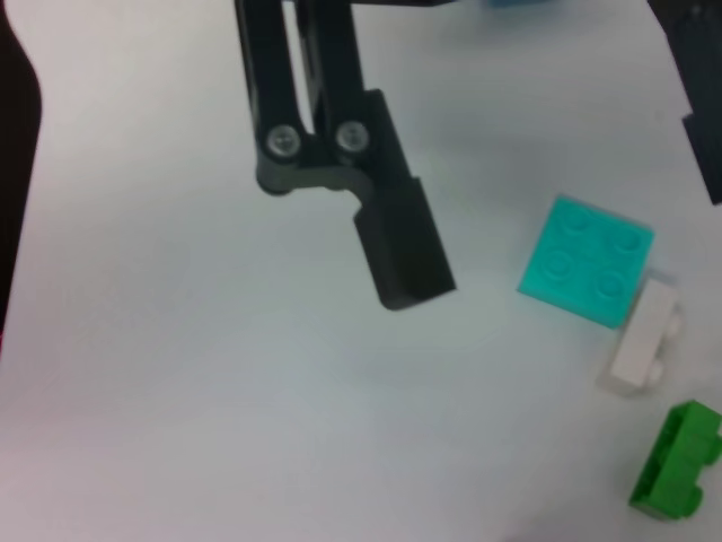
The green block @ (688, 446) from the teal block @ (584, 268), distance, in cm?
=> 5.7 cm.
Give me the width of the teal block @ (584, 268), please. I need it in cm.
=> 3.1 cm.
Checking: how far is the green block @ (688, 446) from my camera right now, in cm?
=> 18.5 cm.
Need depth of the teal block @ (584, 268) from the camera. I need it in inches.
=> 8.1 in.
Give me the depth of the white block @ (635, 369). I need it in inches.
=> 7.7 in.
